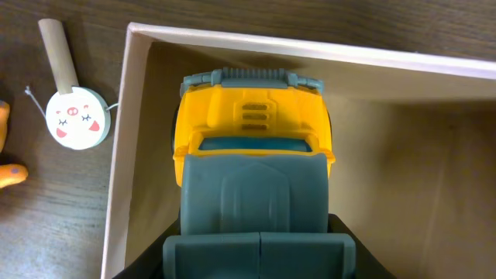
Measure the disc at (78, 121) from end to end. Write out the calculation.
Physical size ≈ 4.6 cm
Edges: (70, 93), (87, 148)
Size in pixels = √((87 − 70)² + (148 − 93)²) = 58 px
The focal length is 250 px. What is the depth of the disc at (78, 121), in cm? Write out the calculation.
Distance from the camera = focal length × physical size ÷ size in pixels = 250 × 4.6 ÷ 58 = 19.8 cm
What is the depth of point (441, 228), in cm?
18.1
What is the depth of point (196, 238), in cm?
6.5
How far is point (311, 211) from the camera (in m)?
0.072
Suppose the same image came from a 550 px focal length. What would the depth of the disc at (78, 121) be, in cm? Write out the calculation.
Distance from the camera = focal length × physical size ÷ size in pixels = 550 × 4.6 ÷ 58 = 43.6 cm
